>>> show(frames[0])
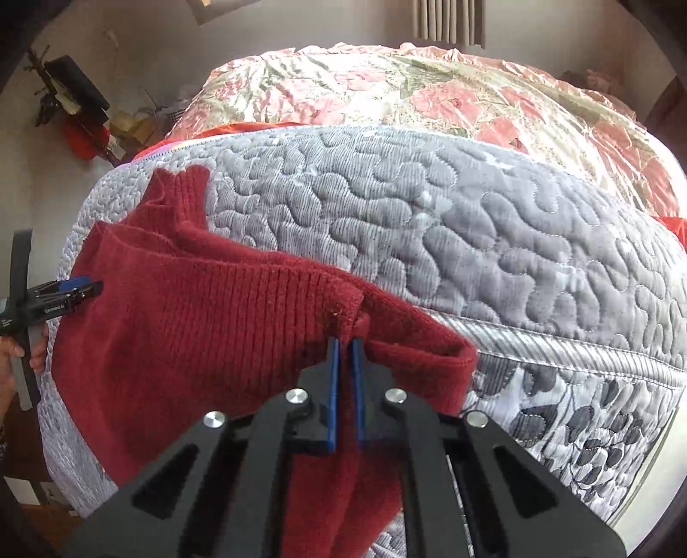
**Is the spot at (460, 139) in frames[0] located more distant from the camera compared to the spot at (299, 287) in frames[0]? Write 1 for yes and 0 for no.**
1

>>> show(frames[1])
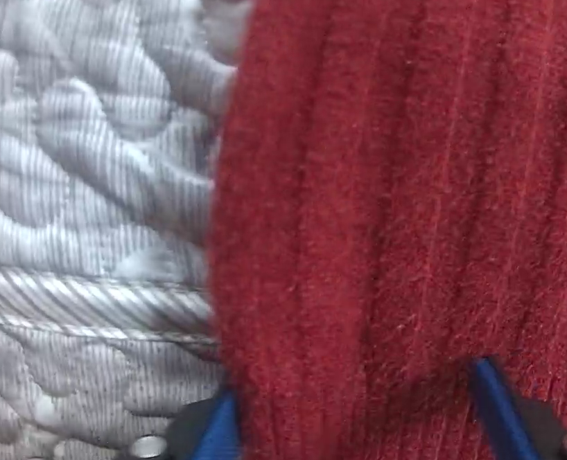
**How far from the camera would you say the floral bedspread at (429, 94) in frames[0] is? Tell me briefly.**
55.7 centimeters or so.

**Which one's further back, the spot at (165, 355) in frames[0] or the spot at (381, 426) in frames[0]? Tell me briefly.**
The spot at (165, 355) in frames[0] is deeper.

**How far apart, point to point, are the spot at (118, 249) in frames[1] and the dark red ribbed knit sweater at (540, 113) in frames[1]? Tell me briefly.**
I get 13.0 centimeters.

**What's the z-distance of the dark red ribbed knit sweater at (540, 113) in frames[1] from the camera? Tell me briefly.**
Its depth is about 10.5 centimeters.

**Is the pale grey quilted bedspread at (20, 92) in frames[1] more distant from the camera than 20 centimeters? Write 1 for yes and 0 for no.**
0

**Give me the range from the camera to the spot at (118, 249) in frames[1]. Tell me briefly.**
Its depth is about 11.9 centimeters.

